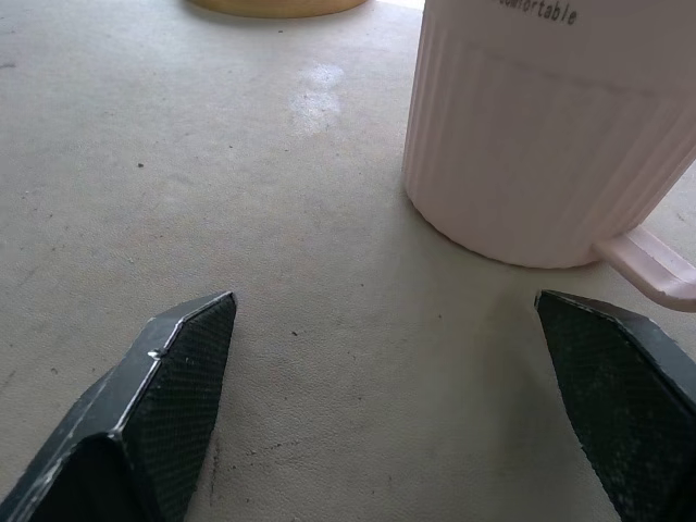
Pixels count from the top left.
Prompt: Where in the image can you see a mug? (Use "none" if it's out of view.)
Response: 544,131

